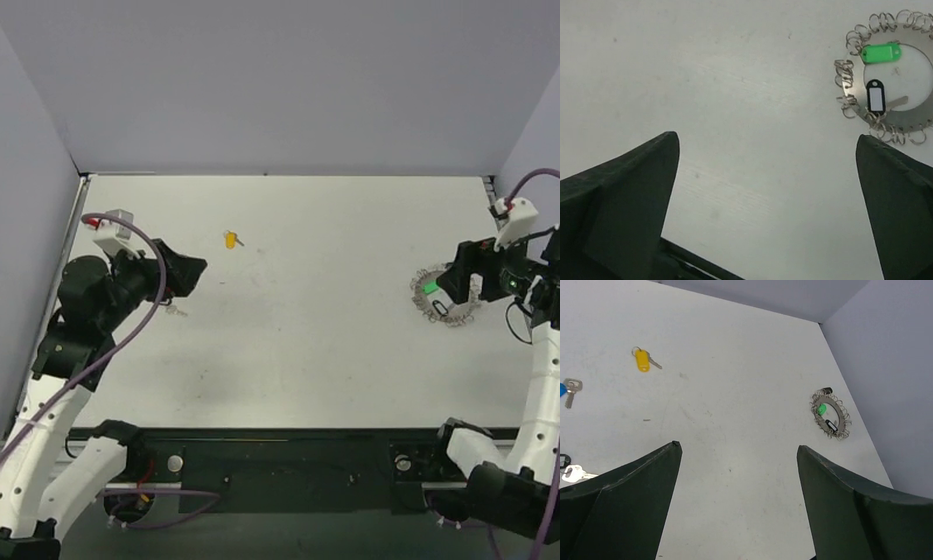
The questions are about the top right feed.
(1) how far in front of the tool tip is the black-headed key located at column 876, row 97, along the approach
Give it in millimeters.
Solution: 186 mm from the fingertips.
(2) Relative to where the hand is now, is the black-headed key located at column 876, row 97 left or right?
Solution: Going by the photo, right.
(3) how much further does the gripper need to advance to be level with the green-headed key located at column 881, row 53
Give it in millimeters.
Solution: Approximately 230 mm.
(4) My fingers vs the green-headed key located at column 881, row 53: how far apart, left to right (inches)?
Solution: About 5.5 in to the right.
